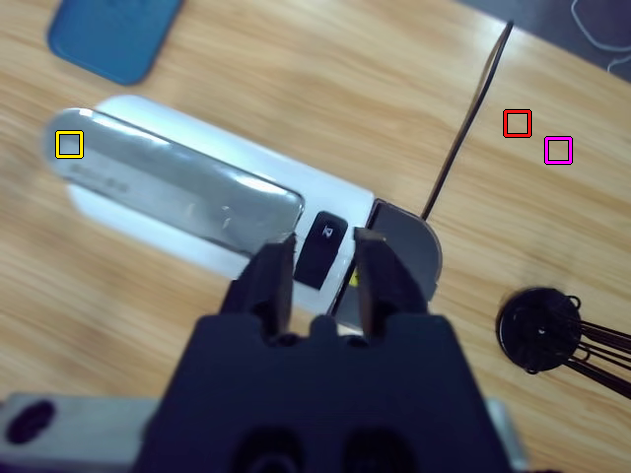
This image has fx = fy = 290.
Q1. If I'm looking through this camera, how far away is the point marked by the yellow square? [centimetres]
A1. About 17.8 centimetres

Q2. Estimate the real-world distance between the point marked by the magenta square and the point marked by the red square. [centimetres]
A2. About 6.4 centimetres

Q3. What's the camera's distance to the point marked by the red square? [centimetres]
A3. About 38.4 centimetres

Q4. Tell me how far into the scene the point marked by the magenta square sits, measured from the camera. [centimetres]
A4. About 38.3 centimetres

